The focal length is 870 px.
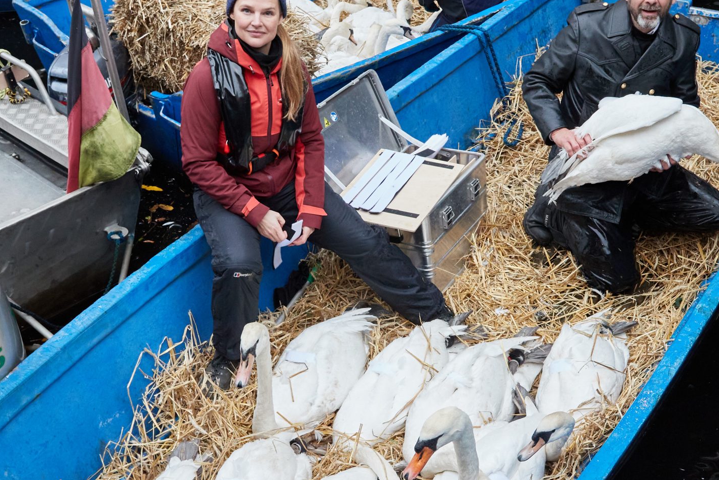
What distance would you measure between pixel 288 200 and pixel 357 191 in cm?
57

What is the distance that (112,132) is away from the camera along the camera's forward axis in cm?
435

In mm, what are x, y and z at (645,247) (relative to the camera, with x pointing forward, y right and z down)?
(4960, 1667, 46)

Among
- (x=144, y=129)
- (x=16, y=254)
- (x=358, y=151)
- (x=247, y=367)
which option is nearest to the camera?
(x=247, y=367)

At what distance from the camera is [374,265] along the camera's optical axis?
4.32 metres

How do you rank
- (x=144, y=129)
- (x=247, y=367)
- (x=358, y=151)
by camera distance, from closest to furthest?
(x=247, y=367) < (x=358, y=151) < (x=144, y=129)

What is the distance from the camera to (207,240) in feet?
13.4

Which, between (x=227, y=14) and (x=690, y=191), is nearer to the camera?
(x=227, y=14)

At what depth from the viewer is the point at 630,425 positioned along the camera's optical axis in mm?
3326

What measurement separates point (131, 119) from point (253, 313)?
255cm

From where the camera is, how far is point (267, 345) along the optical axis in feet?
11.9

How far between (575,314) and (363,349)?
120 centimetres

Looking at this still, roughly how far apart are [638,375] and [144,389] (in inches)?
92.2

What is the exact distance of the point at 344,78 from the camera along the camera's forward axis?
5621 millimetres

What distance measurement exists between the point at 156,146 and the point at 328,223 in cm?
235

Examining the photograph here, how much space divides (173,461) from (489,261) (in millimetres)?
2220

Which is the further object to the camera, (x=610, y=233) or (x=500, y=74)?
(x=500, y=74)

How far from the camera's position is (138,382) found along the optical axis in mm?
3970

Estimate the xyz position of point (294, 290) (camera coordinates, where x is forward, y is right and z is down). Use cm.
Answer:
(469, -35, 28)

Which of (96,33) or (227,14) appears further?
(96,33)

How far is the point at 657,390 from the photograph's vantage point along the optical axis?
138 inches

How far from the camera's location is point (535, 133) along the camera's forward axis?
6.14 meters

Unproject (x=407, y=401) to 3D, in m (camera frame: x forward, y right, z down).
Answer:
(3.90, 0.22, 0.74)
